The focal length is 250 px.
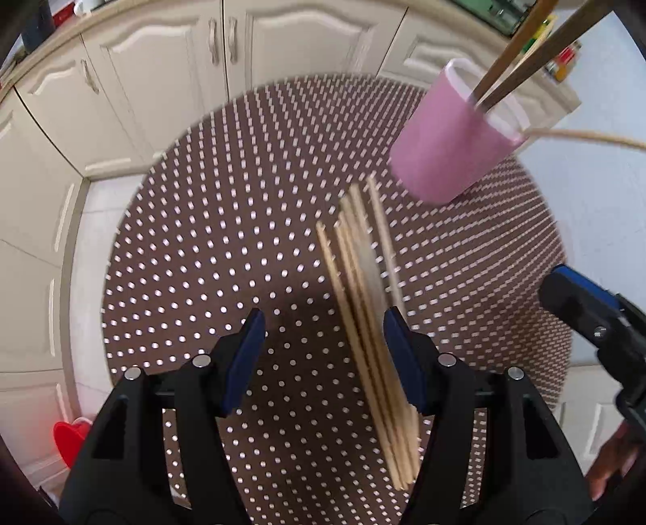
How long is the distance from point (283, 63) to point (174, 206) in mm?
548

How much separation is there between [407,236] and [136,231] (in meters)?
0.221

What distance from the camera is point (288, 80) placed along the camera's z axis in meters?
0.228

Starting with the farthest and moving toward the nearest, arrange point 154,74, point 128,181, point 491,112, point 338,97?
point 128,181 → point 154,74 → point 338,97 → point 491,112

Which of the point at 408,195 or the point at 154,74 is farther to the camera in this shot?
the point at 154,74

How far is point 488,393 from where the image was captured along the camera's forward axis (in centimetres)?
5.9

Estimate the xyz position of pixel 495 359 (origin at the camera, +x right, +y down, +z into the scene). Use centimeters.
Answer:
(16.3, 10.5, 17.9)

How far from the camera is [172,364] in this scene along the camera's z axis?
13.6 centimetres

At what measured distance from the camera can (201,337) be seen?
14.6cm

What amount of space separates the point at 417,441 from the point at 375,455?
1.44 inches

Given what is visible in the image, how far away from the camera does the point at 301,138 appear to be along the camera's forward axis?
0.206 meters

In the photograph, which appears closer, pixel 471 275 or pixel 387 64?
pixel 471 275

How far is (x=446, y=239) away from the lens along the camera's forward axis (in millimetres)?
204

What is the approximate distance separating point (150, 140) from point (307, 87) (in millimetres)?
772

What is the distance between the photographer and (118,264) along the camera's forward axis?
0.475 feet

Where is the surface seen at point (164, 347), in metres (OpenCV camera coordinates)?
(-0.111, 0.069, 0.138)

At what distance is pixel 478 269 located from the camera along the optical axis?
0.665 feet

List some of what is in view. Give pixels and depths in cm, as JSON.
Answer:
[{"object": "round brown dotted table", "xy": [226, 242], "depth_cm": 17.0}, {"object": "pink cup", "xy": [451, 145], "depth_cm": 14.7}]
